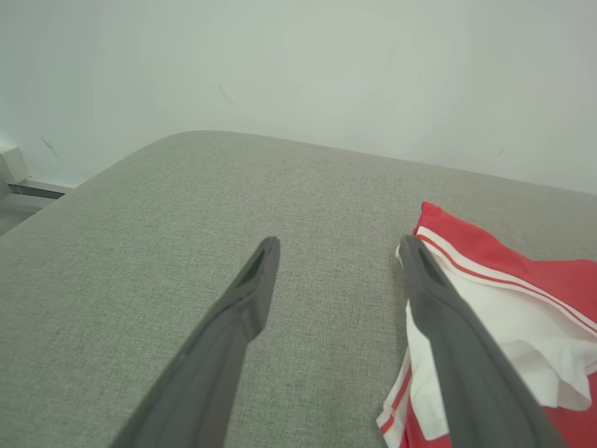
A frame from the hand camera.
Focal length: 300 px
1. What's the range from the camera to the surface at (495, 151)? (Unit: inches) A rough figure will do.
23in.
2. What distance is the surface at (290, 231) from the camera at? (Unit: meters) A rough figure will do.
0.28m.
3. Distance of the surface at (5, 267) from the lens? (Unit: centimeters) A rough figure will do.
26cm.
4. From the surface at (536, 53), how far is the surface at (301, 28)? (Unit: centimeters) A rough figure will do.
41cm.
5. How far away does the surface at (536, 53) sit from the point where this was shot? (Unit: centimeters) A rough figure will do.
48cm.
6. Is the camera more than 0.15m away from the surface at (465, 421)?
No.
